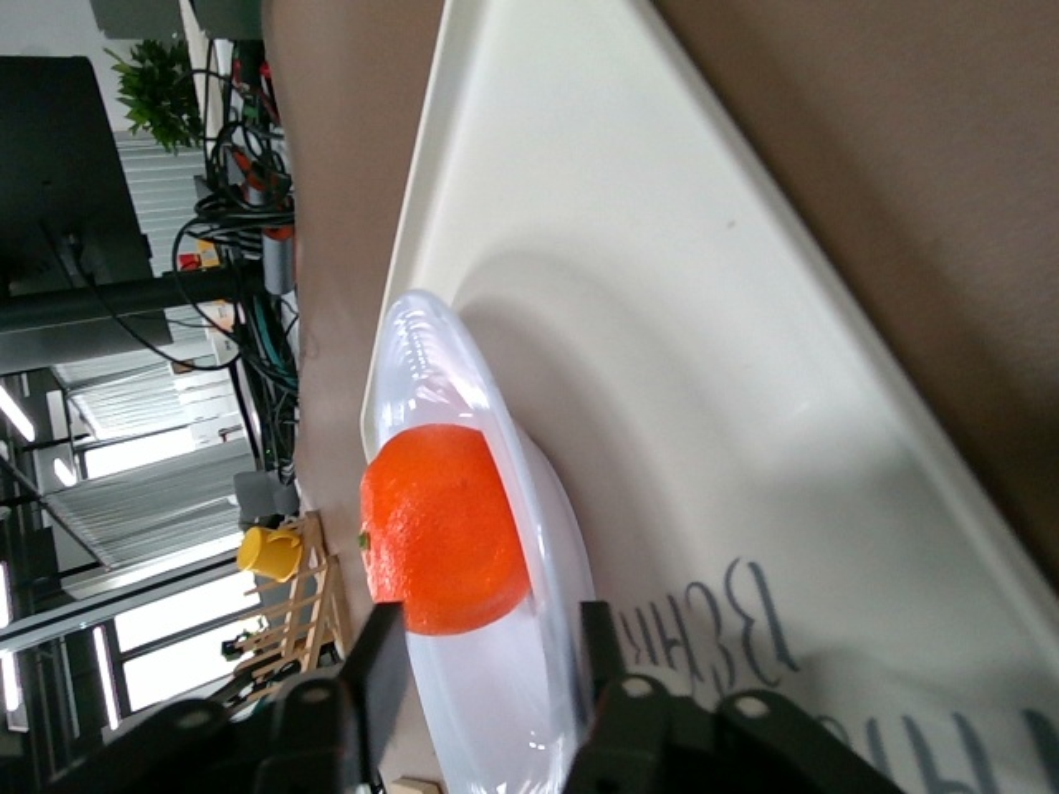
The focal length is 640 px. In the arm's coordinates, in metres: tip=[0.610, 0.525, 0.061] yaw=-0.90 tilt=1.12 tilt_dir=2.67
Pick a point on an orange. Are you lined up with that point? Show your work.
Orange: at (439, 536)
Going straight down, the gripper lands at: (657, 562)
Gap right in the picture ≈ -0.043 m
Gap up in the picture ≈ -0.001 m
Picture right, in the arm's axes = (cos(yaw), sin(yaw)) = (cos(-0.90), sin(-0.90)) = (0.622, -0.783)
Picture up, in the arm's axes = (-sin(yaw), cos(yaw)) = (0.783, 0.622)
Move = gap right × picture right + gap up × picture up = -0.043 × (0.622, -0.783) + (-0.001) × (0.783, 0.622) = (-0.028, 0.033) m
Goal = tip + move = (0.610, 0.525) + (-0.028, 0.033) = (0.582, 0.558) m
Distance to move = √((-0.028)² + 0.033²) = 0.043 m
Lined up (within 0.02 m)? 0.043 ≥ 0.02, so no
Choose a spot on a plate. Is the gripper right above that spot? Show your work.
Plate: at (498, 685)
Going straight down, the gripper lands at: (657, 562)
Gap right in the picture ≈ -0.051 m
Gap up in the picture ≈ -0.093 m
Picture right, in the arm's axes = (cos(yaw), sin(yaw)) = (cos(-0.90), sin(-0.90)) = (0.622, -0.783)
Picture up, in the arm's axes = (-sin(yaw), cos(yaw)) = (0.783, 0.622)
Move = gap right × picture right + gap up × picture up = -0.051 × (0.622, -0.783) + (-0.093) × (0.783, 0.622) = (-0.105, -0.018) m
Goal = tip + move = (0.610, 0.525) + (-0.105, -0.018) = (0.505, 0.507) m
Distance to move = √((-0.105)² + (-0.018)²) = 0.107 m
Lined up (within 0.02 m)? 0.107 ≥ 0.02, so no
